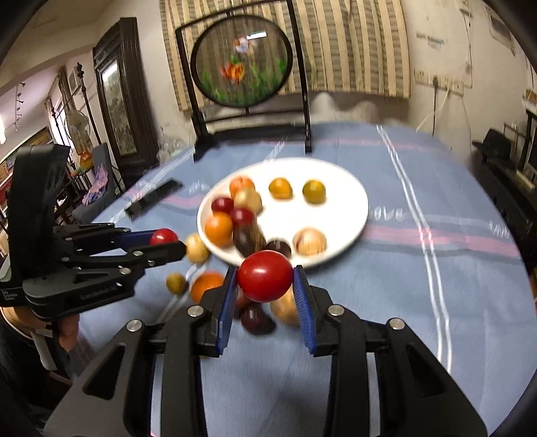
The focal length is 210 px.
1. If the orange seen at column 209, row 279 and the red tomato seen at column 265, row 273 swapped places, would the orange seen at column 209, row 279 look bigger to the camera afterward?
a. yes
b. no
a
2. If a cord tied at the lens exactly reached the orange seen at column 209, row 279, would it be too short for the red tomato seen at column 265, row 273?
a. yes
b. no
b
